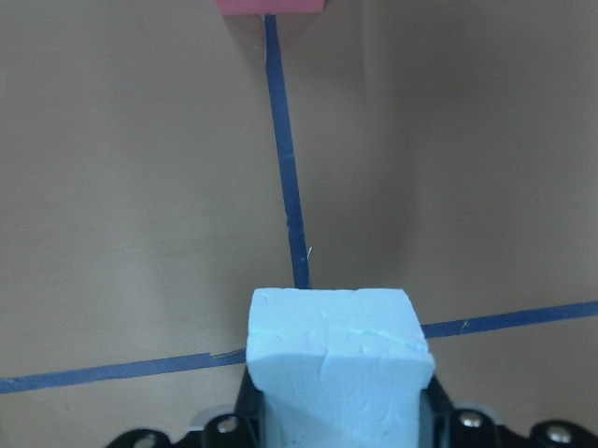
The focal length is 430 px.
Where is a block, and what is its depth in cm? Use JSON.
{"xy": [341, 361], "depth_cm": 13.2}
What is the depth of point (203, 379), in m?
0.280
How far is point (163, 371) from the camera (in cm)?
27.9
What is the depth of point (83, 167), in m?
0.259
